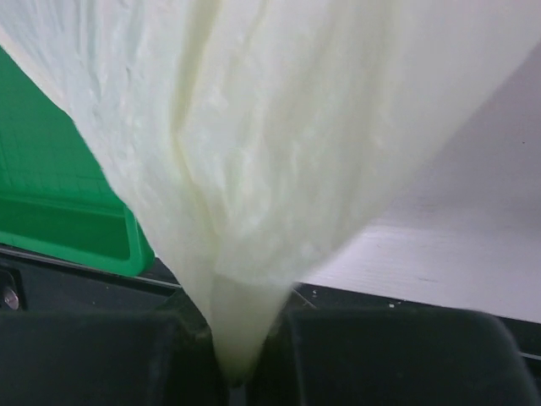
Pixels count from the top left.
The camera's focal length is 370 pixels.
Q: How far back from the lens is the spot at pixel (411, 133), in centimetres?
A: Around 19.8 centimetres
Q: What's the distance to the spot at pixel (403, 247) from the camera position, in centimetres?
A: Around 21.5 centimetres
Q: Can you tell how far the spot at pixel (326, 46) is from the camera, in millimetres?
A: Around 200 millimetres
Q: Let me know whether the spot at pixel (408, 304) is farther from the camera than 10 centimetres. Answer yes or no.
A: Yes
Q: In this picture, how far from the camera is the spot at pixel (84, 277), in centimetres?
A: Around 35.6 centimetres
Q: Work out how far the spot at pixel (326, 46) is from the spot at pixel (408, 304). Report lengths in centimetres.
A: Around 15.7 centimetres
